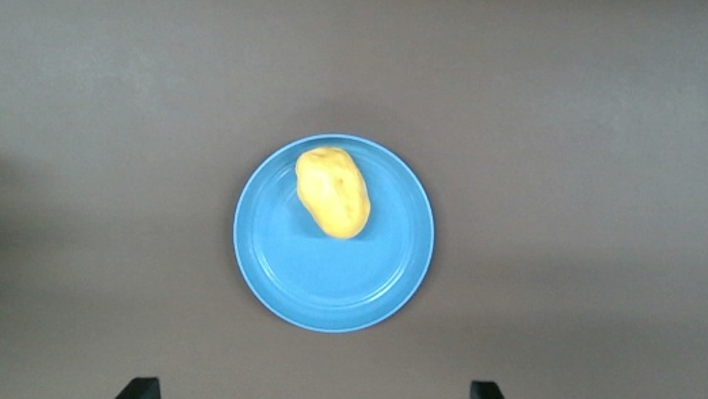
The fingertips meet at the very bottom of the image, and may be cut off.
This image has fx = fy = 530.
Robot, how far forward along the tool axis is the plate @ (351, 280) from your fingertips, in cm? Leave out the unit.
Answer:
37.1
Side offset from my fingertips to the plate, in cm?
Answer:
right: 1.1
How far ahead of the fingertips is the potato, measured along the gripper's pointing direction, in cm? Leave out the unit.
Answer:
32.6
Tell me the up/down offset of the potato relative to the end effector's line of sight in the wrist image. (Unit: cm)
Answer:
up: 3.1
